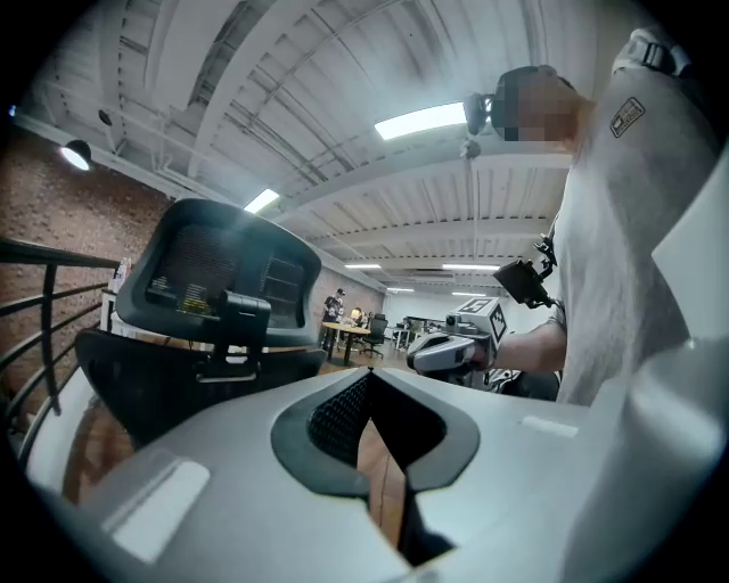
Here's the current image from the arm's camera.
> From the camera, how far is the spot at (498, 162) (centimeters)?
119.9 centimeters
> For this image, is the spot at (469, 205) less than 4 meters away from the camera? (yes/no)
yes
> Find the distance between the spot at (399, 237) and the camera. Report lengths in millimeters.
3468 millimeters
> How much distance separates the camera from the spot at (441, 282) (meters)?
4.743 meters
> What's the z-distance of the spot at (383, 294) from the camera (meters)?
6.502 meters
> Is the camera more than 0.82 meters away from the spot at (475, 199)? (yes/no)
yes
